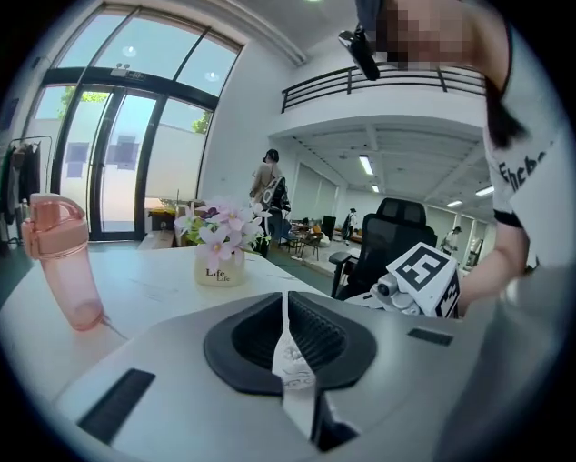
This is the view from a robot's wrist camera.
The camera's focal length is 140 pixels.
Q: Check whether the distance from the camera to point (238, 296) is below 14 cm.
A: no
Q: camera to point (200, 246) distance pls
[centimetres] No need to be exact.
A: 20 cm
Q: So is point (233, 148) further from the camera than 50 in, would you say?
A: yes
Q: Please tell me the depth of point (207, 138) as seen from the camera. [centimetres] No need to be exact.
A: 194 cm
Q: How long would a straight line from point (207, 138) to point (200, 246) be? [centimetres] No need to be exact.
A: 275 cm
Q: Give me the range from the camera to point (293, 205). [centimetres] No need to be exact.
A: 402 cm
